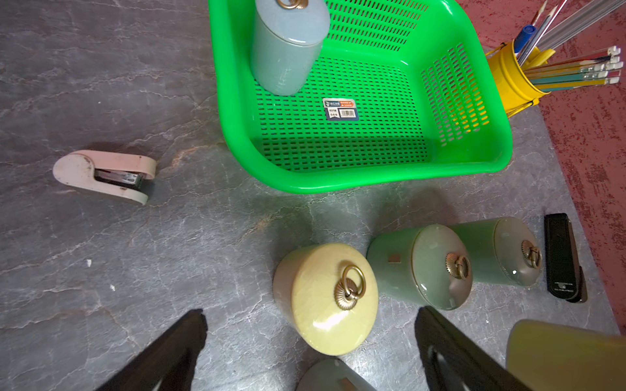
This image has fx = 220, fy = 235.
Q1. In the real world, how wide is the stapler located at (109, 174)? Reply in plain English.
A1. Around 0.037 m, I'd say.

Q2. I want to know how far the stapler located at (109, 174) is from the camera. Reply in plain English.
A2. Estimated at 0.198 m.

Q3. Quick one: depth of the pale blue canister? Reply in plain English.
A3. The pale blue canister sits about 0.217 m away.

